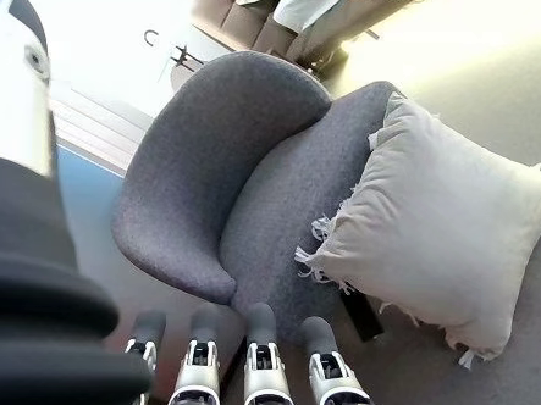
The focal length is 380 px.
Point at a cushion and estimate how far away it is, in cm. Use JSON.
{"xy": [435, 234], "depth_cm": 69.3}
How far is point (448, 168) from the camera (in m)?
0.706
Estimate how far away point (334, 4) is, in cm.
183.0
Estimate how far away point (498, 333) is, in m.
0.708
